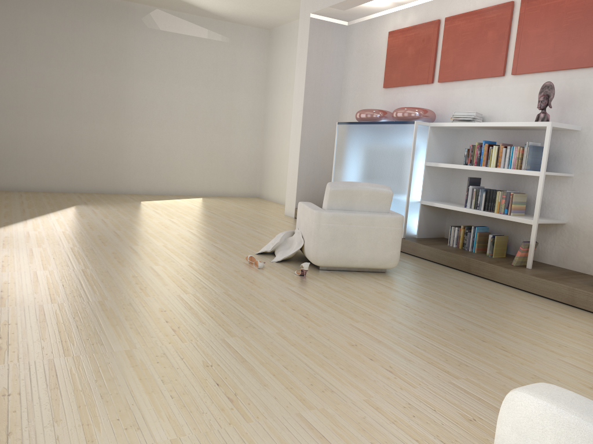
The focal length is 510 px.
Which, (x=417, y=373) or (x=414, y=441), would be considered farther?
(x=417, y=373)

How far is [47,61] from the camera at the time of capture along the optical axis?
9.02 metres

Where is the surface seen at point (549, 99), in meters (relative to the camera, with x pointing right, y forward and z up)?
(2.45, 4.97, 1.19)

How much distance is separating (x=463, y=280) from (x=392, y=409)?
2913 mm

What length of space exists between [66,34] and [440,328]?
28.1ft

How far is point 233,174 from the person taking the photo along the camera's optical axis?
11.0 metres

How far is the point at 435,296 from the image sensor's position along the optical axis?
4.27 meters

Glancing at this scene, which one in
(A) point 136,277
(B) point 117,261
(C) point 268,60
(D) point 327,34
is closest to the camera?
(A) point 136,277

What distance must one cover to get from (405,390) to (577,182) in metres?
3.53

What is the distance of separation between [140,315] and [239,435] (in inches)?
59.0

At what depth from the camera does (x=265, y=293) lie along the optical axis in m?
3.96

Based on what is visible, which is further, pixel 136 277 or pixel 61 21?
pixel 61 21

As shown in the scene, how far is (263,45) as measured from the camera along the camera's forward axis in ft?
35.8

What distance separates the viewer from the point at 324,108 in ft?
27.6

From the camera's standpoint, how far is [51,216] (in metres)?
6.73

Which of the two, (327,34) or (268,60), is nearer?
(327,34)

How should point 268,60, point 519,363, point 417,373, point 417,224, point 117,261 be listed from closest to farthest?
point 417,373 → point 519,363 → point 117,261 → point 417,224 → point 268,60

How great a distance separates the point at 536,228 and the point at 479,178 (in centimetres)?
105

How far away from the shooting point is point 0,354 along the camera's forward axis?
2.55 m

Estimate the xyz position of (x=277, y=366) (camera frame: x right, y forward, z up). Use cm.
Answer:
(-10, 266, -75)

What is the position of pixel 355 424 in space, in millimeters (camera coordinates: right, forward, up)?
(246, 2151, -850)

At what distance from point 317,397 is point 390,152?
14.7ft

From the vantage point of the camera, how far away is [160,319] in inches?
127
